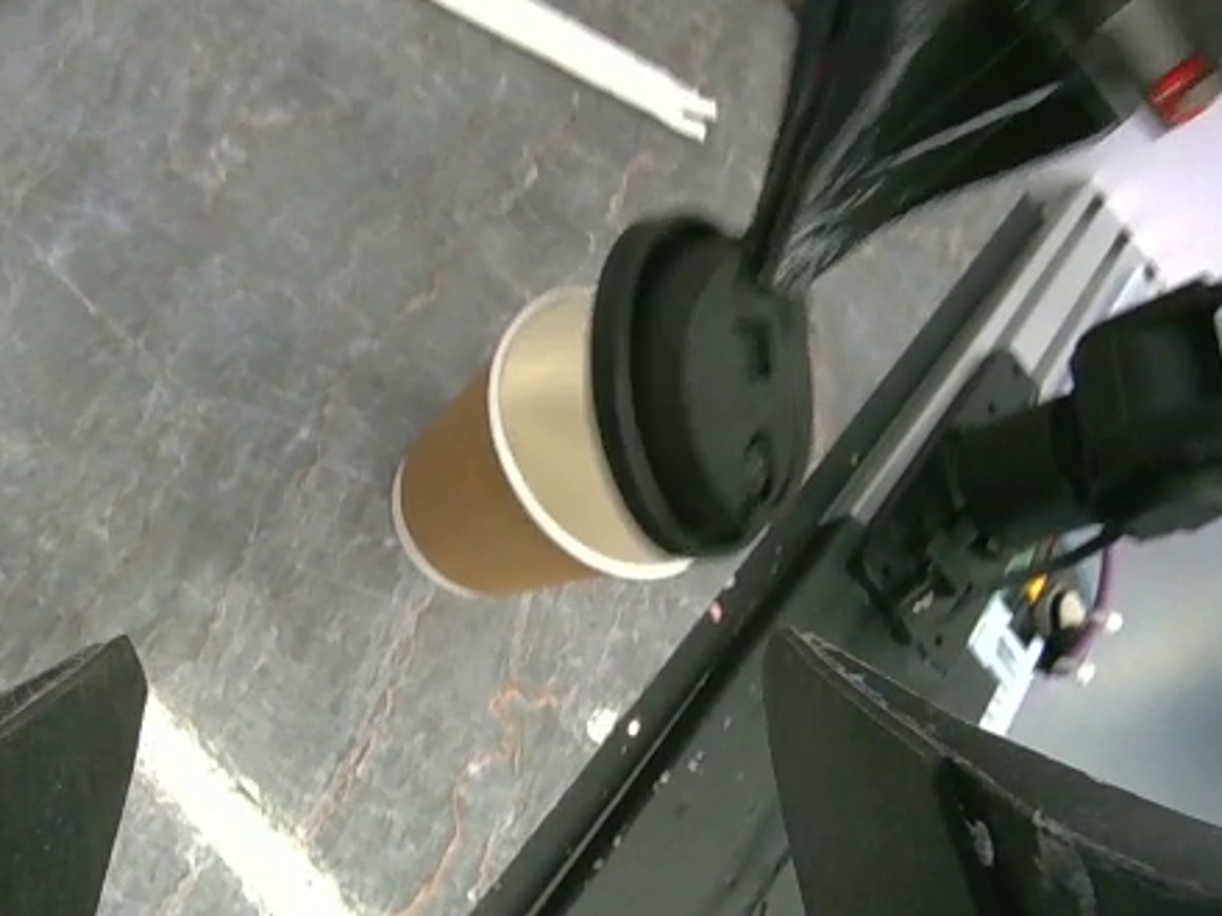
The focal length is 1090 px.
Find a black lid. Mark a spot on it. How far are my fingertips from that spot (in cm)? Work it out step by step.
Where the fingertips would meet: pixel (449, 662), depth ≈ 14.9 cm
Black lid: pixel (702, 354), depth ≈ 25.0 cm
Forward = object depth - fingertip depth = 25.0 - 14.9 = 10.1 cm
Right of the fingertips ≈ 5.7 cm
Down from the fingertips ≈ -5.8 cm
Straight-line distance = √(forward² + right² + down²) = √(10.1² + 5.7² + (-5.8)²) = 13.0 cm
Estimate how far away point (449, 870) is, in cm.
35.3
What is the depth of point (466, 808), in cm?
36.2
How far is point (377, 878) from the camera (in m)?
0.341
